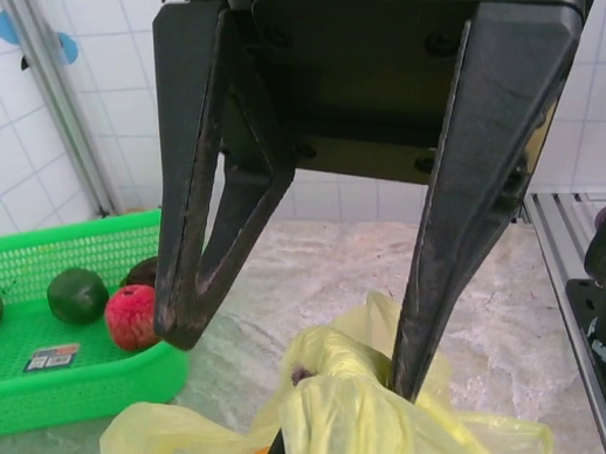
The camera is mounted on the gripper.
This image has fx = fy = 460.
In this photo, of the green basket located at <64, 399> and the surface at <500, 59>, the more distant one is the green basket located at <64, 399>.
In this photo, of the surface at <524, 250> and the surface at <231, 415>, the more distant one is the surface at <524, 250>.
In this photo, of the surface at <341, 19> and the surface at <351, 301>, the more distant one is the surface at <351, 301>.
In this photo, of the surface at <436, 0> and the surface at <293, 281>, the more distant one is the surface at <293, 281>.
